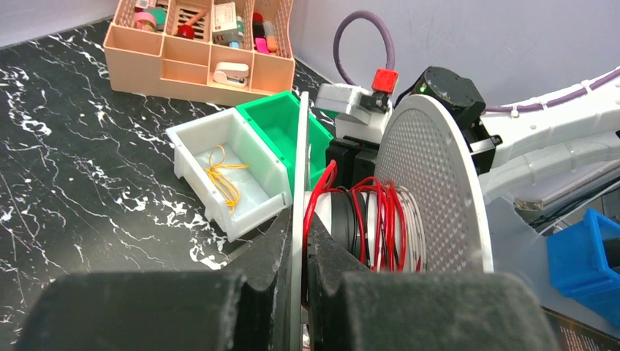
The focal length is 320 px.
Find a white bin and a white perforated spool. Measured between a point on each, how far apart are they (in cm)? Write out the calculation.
White bin: at (222, 128), depth ≈ 52.7 cm
White perforated spool: at (425, 161), depth ≈ 15.3 cm
Difference across the image ≈ 20.9 cm
Depth difference = 52.7 − 15.3 = 37.4 cm
Straight-line distance = √(difference across the image² + depth difference²) = √(20.9² + 37.4²) = 42.8 cm
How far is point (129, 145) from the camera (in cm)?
50.8
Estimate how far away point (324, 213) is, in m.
0.161
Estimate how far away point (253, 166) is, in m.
0.535
